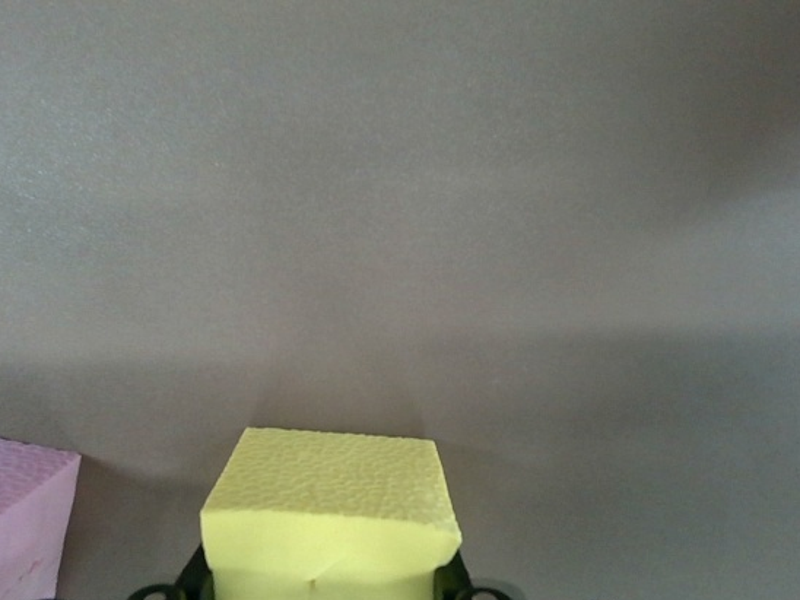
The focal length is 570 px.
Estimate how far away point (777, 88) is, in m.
0.172
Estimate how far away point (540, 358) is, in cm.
18.1
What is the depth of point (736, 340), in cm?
18.4
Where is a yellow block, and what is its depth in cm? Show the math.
Pixel: (330, 518)
Endpoints: (209, 564), (447, 564)
Apparent size = 447 − 209 = 238 px
Real size ≈ 5.5 cm
Depth = focal length × real size / apparent size = 570 × 5.5 / 238 = 13.2 cm
